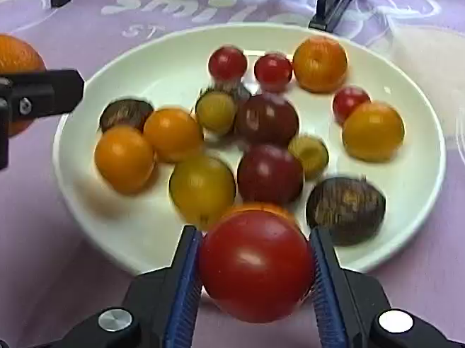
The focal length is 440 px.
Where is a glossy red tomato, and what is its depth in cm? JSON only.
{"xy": [256, 267], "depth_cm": 10.0}
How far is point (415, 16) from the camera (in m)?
0.437
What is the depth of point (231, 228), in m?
0.108
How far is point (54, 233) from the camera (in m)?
0.249
